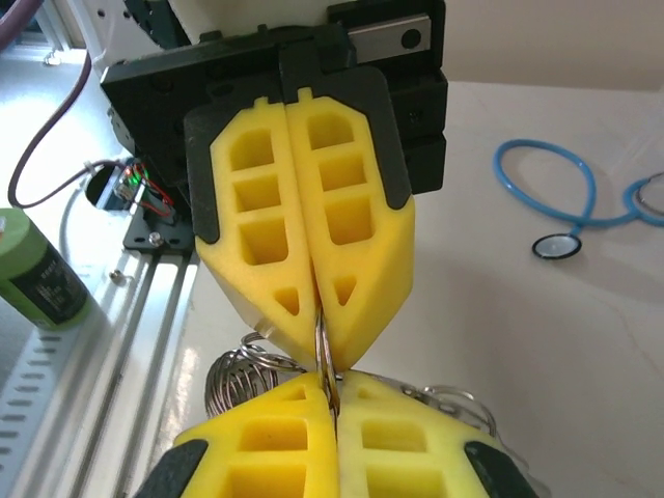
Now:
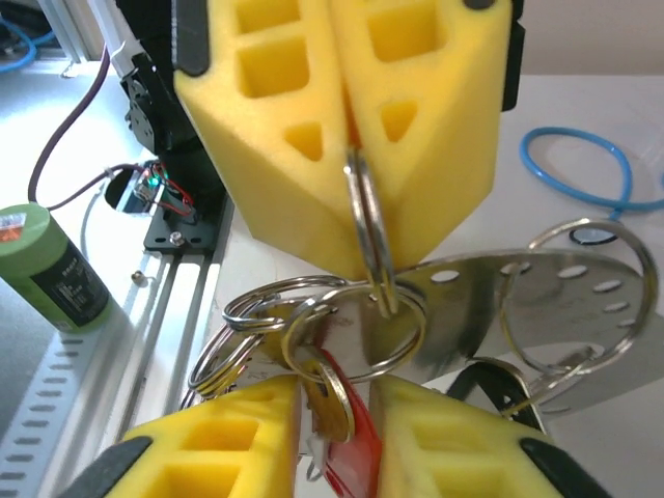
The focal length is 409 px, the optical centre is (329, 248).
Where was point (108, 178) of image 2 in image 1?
[89, 174]
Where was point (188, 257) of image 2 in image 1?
[166, 258]
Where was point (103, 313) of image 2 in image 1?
[81, 312]
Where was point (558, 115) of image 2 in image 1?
[533, 127]
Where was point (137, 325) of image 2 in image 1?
[115, 323]
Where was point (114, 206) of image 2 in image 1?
[94, 203]
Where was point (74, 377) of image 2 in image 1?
[51, 373]
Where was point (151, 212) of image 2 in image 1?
[132, 211]
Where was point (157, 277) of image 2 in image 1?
[135, 276]
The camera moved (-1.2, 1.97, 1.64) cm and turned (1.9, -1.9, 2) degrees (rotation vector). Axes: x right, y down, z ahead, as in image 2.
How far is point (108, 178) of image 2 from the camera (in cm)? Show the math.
Same point in image 1: (89, 174)
Lens distortion: small
Corrected for the turn = (89, 174) rotated by (-1.9, 1.9, -2) degrees = (106, 197)
Shift in y = 197 - 178 = 19 px
Pixels from centre = 197 - 248 = -51 px
Depth = (focal length * move down - pixels from centre * move ahead) / shift = (409 * 1.97 - (-51) * 1.64) / 19 = (805.73 - (-83.64)) / 19 = 889.37 / 19 = 46.8 cm
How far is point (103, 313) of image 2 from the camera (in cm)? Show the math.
Same point in image 1: (81, 312)
Lens distortion: small
Corrected for the turn = (81, 312) rotated by (-1.9, 1.9, -2) degrees = (100, 333)
Shift in y = 333 - 313 = 20 px
Pixels from centre = 333 - 248 = 85 px
Depth = (focal length * move down - pixels from centre * move ahead) / shift = (409 * 1.97 - 85 * 1.64) / 20 = (805.73 - 139.4) / 20 = 666.33 / 20 = 33.3 cm
